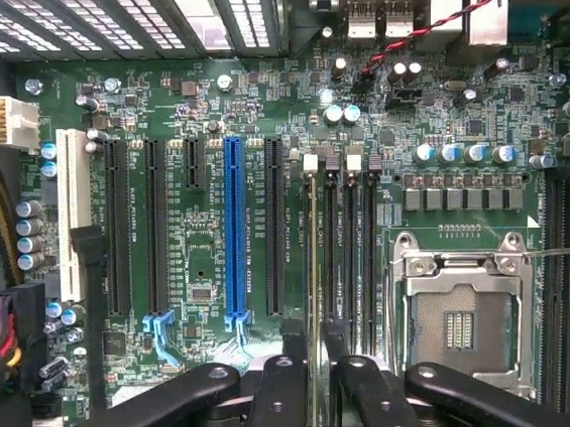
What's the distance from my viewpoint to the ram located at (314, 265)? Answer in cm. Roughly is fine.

20 cm

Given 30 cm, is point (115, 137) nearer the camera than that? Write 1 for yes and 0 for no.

1

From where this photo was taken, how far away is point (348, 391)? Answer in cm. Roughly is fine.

9 cm

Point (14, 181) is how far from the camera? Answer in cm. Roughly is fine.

21 cm

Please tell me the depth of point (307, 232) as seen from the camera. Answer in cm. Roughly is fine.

21 cm

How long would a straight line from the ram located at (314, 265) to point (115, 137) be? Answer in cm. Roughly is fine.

12 cm

